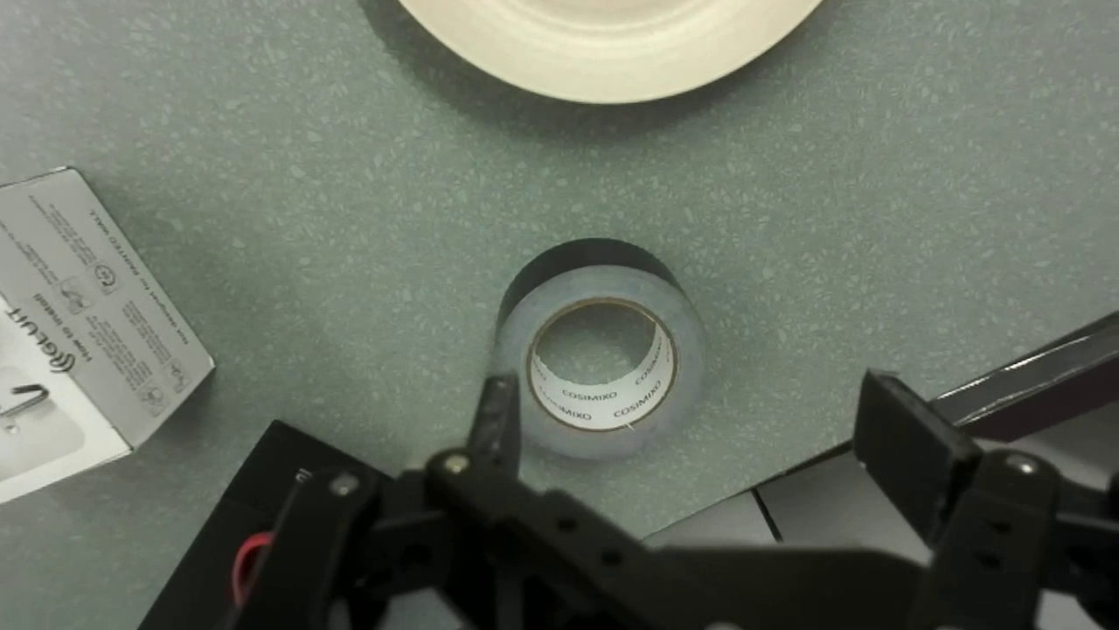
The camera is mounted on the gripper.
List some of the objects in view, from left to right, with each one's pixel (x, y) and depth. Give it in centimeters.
white cardboard box: [95, 356]; 30.7 cm
black box: [198, 595]; 35.9 cm
beige plate: [587, 51]; 31.2 cm
tape roll: [616, 418]; 36.6 cm

